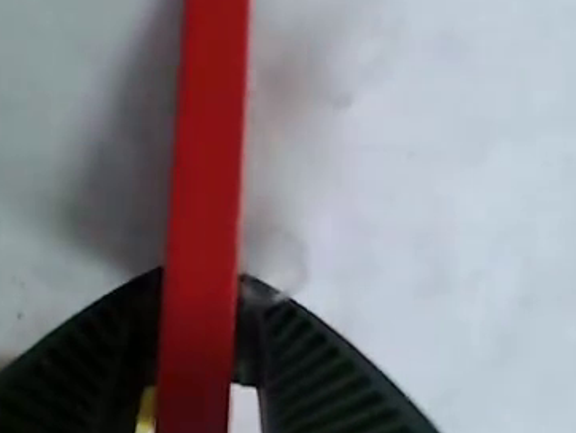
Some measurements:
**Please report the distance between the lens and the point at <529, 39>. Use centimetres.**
About 10.1 cm.

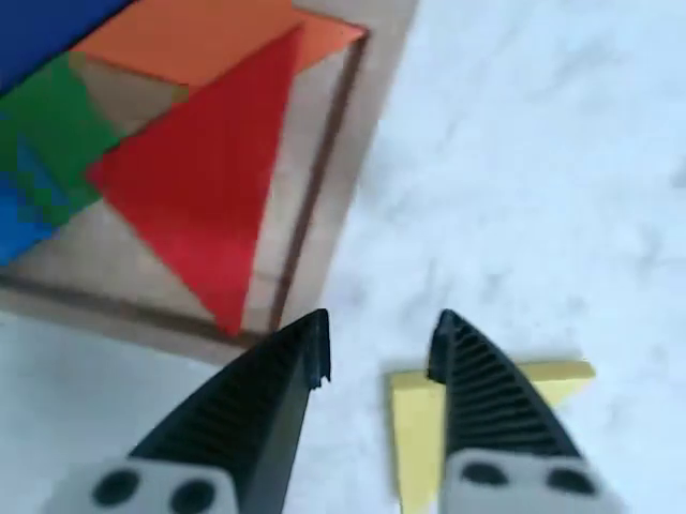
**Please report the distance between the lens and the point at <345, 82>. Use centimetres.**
About 13.2 cm.

